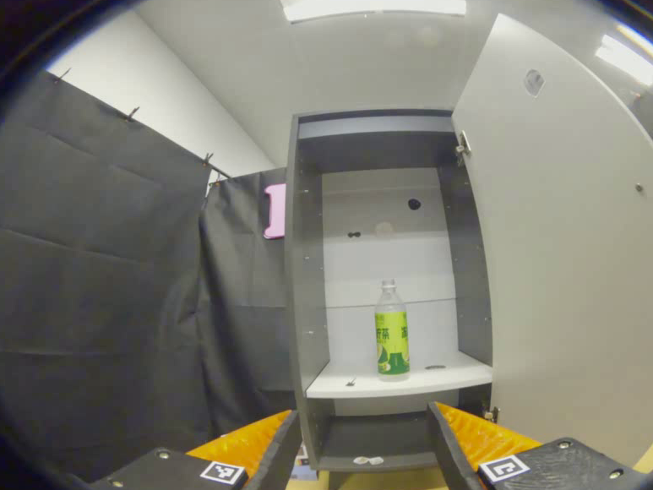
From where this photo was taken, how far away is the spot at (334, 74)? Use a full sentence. The spot at (334, 74) has a depth from the camera of 208.6 cm.
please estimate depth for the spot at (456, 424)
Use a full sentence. The image puts the spot at (456, 424) at a depth of 10.0 cm.
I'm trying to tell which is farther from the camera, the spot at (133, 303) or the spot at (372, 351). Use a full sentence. Looking at the spot at (133, 303) and the spot at (372, 351), the one further back is the spot at (133, 303).
